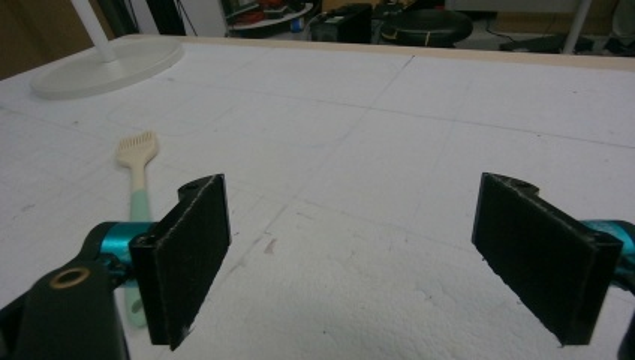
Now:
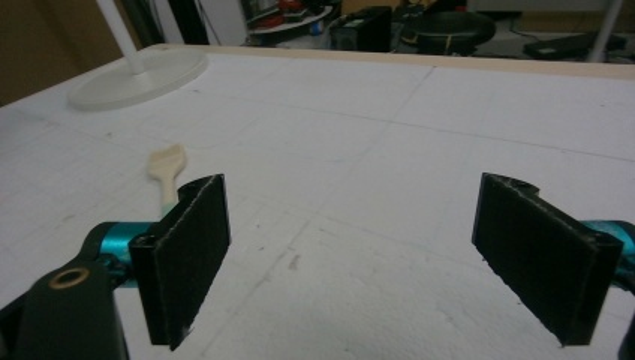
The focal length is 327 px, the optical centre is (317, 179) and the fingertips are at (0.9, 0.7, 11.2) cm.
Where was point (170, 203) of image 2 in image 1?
[141, 190]
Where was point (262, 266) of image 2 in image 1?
[237, 251]
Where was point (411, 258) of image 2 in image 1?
[390, 239]
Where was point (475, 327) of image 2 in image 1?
[454, 305]
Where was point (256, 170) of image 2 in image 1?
[232, 156]
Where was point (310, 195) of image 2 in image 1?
[288, 180]
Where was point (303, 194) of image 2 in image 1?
[280, 179]
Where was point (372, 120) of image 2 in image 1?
[351, 107]
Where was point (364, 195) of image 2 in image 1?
[343, 179]
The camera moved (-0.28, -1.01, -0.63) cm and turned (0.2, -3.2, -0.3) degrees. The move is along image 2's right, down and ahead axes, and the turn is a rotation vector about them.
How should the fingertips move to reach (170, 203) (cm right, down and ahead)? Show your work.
Match in image 1: (141, 190)
Lens distortion: small
With the camera's turn undone = (141, 190) rotated by (-0.2, 3.2, 0.3) degrees = (164, 190)
Shift in y = 190 - 203 = -13 px
Pixels from centre = 190 - 179 = 11 px
Depth = (focal length · move down - pixels from centre · move ahead) / shift = (327 · (-1.01) - 11 · (-0.63)) / (-13) = (-330.27 - (-6.93)) / (-13) = -323.34 / (-13) = 24.9 cm
Right of the camera = (x - centre x) · depth / focal length = (170 - 317) · 24.9 / 327 = -11.2 cm
Down from the camera = (y - centre y) · depth / focal length = (203 - 179) · 24.9 / 327 = 1.8 cm
From the fingertips = (right, down, depth) - fingertips = (-11.2, 1.8, 24.9) - (0.9, 0.7, 11.2) = (-12.1, 1.1, 13.7) cm
Would the fingertips close on that exact spot? no
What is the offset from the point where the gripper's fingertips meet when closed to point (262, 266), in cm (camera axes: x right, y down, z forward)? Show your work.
Match in image 1: (237, 251)
Lens distortion: small
With the camera's turn undone = (237, 251) rotated by (-0.2, 3.2, 0.3) degrees = (256, 251)
Shift in y = 251 - 266 = -15 px
Pixels from centre = 251 - 179 = 72 px
Depth = (focal length · move down - pixels from centre · move ahead) / shift = (327 · (-1.01) - 72 · (-0.63)) / (-15) = (-330.27 - (-45.36)) / (-15) = -284.91 / (-15) = 19.0 cm
Right of the camera = (x - centre x) · depth / focal length = (262 - 317) · 19.0 / 327 = -3.2 cm
Down from the camera = (y - centre y) · depth / focal length = (266 - 179) · 19.0 / 327 = 5.1 cm
From the fingertips = (right, down, depth) - fingertips = (-3.2, 5.1, 19.0) - (0.9, 0.7, 11.2) = (-4.1, 4.4, 7.8) cm
Would the fingertips close on that exact spot? no
